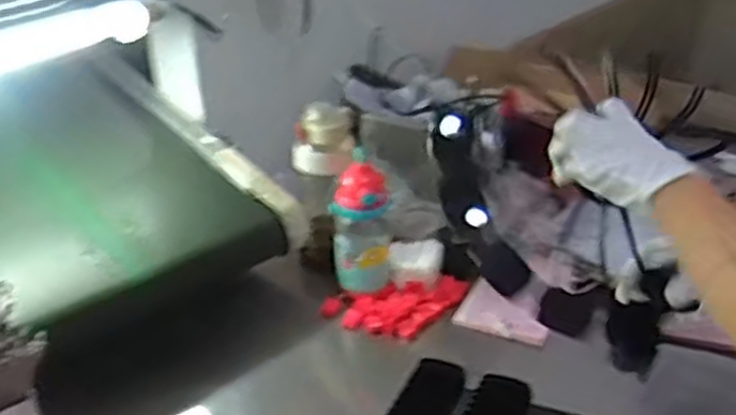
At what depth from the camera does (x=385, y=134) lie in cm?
129.5

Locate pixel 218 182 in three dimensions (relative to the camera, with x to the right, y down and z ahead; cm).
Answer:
(-22.1, -3.6, 121.0)

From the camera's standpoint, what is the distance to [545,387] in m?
2.070

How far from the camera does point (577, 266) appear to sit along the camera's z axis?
1198 millimetres

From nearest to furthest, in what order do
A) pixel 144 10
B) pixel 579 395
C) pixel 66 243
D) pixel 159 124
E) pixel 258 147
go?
pixel 66 243, pixel 144 10, pixel 159 124, pixel 258 147, pixel 579 395

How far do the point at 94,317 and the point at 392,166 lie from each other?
1.758 ft

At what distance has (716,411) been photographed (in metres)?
1.997

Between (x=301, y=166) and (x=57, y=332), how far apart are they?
1.297ft

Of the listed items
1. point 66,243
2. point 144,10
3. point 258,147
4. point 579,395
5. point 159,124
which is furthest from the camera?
point 579,395

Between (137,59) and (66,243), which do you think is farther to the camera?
(137,59)

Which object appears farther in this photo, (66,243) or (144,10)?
(144,10)

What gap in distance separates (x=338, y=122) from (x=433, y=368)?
421 mm

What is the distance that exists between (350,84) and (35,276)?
1.783 feet

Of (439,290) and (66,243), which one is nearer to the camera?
(66,243)

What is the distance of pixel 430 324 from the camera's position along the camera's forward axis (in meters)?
1.152

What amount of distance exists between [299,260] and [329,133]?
205 mm

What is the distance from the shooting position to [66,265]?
1018mm

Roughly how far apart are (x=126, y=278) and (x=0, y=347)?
412 millimetres

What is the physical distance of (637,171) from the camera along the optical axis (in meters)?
0.714

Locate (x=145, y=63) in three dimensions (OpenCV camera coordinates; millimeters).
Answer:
(-364, -235, 1345)

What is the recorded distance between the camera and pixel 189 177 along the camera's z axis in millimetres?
1197

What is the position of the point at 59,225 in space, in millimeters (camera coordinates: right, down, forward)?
(-387, 23, 1029)

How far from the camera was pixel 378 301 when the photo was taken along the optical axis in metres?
1.178
